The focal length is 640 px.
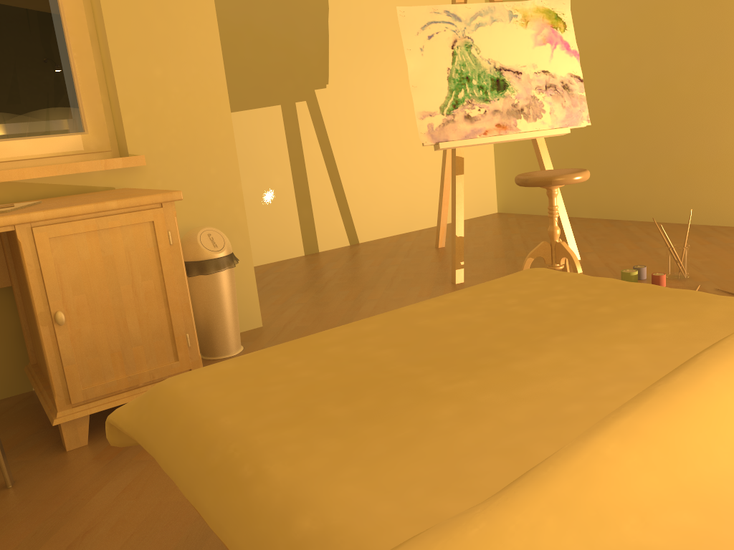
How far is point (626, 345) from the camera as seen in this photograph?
1.12 m

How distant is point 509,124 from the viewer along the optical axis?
3.42 metres

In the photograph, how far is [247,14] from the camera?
4.19 metres

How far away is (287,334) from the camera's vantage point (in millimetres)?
2823

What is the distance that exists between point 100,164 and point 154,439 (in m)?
1.68

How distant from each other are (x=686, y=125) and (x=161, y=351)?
3688 mm

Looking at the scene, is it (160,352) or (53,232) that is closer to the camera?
(53,232)

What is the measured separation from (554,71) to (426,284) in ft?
4.53

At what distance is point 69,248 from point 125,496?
72 cm

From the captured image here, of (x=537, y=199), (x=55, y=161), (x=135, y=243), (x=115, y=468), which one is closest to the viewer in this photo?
(x=115, y=468)

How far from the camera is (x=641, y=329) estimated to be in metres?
1.20

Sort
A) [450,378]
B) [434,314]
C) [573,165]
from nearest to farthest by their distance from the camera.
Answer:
[450,378], [434,314], [573,165]

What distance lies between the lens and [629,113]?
4.47 meters

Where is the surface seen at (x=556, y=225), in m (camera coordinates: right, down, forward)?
(0.93, -0.24, 3.11)

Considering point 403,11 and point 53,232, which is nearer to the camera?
point 53,232

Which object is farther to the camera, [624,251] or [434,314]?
[624,251]

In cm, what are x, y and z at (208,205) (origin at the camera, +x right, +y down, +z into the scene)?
(-69, -30, 276)

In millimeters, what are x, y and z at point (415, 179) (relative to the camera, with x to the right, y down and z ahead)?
(392, -776, 5154)

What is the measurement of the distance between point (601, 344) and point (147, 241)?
4.56 ft

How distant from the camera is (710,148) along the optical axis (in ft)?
13.3

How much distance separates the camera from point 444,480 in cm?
76

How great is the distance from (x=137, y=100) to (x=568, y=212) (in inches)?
141

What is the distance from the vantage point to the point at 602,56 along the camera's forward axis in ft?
14.9
